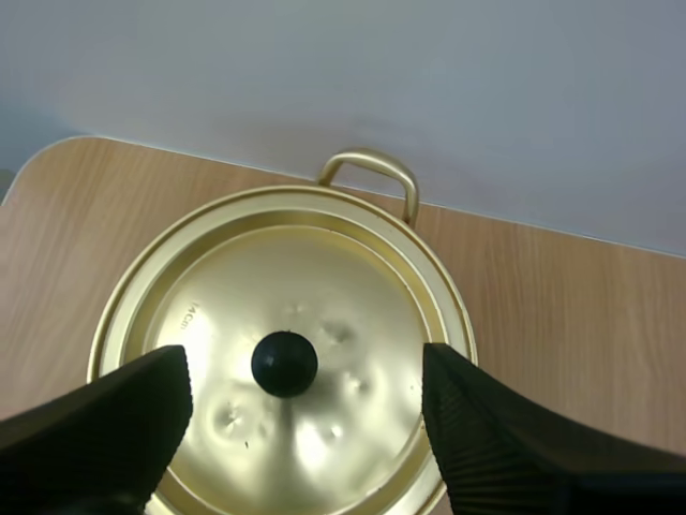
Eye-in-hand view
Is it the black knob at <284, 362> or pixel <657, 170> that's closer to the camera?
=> black knob at <284, 362>
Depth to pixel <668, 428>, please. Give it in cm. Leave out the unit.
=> 25.6
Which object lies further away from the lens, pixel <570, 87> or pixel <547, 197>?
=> pixel <547, 197>
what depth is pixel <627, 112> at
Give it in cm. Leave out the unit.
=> 17.7
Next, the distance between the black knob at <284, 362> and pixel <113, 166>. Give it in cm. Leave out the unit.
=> 22.0
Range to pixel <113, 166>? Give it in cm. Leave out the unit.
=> 29.5
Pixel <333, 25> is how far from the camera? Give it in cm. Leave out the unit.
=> 16.5
